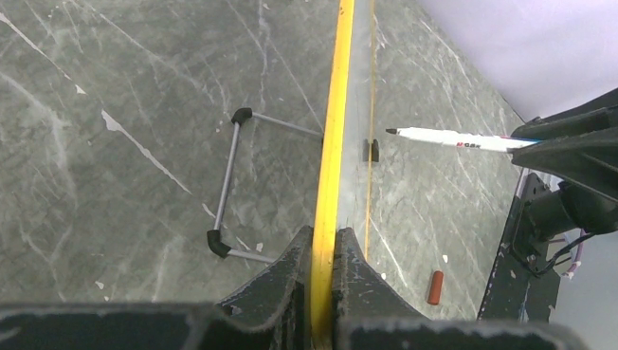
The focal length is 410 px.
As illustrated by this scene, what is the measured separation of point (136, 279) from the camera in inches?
12.38

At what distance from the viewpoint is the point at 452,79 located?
0.695 m

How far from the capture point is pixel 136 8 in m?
0.423

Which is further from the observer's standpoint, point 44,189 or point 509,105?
point 509,105

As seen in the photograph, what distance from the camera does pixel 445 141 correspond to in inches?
9.83

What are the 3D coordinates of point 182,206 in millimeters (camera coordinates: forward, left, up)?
(356, 107, -27)

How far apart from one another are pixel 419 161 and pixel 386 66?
15.8 cm

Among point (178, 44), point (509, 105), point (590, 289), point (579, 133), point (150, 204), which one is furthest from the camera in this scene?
point (509, 105)

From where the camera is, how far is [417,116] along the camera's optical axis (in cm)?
59.0

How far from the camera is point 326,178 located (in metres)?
0.130

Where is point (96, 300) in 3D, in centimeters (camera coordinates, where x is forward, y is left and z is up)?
(29.6, 14.9, -8.8)

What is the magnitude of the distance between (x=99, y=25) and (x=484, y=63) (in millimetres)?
696

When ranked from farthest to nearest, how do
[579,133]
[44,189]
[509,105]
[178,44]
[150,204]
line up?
[509,105], [178,44], [150,204], [44,189], [579,133]

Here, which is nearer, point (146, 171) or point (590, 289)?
point (146, 171)

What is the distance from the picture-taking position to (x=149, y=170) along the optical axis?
0.356 metres

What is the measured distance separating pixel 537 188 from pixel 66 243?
0.672 m

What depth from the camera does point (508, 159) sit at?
67.4 cm

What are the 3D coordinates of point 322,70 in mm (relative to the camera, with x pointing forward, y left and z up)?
(526, -19, 133)

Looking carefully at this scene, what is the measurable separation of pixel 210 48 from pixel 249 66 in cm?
4.4

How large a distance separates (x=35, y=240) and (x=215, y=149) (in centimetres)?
15.9

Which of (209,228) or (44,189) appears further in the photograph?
(209,228)

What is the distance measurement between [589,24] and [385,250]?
577 millimetres

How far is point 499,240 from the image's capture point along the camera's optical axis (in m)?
0.564
